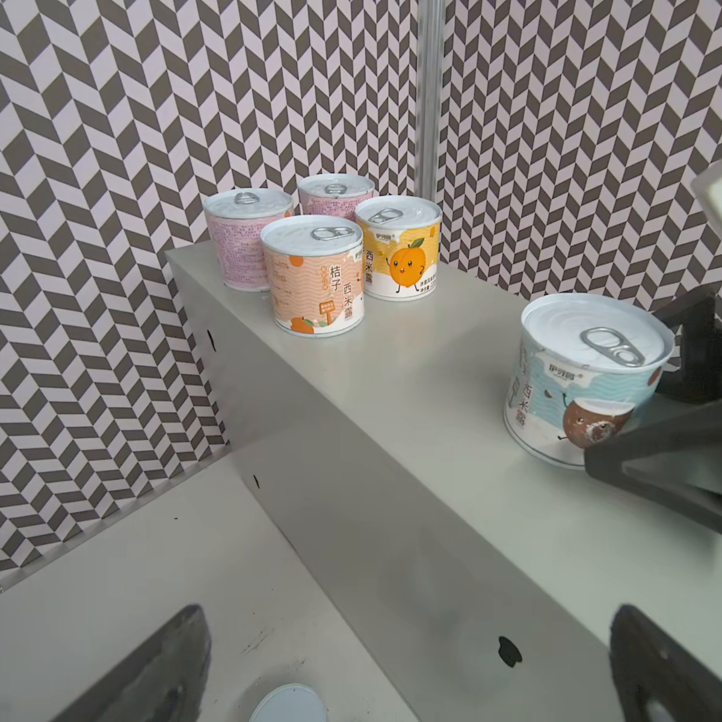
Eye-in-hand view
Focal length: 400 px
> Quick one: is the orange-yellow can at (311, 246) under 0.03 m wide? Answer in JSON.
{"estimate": false}
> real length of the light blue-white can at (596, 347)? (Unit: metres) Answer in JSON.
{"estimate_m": 0.091}
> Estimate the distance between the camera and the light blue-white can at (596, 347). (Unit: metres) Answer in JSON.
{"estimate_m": 0.192}
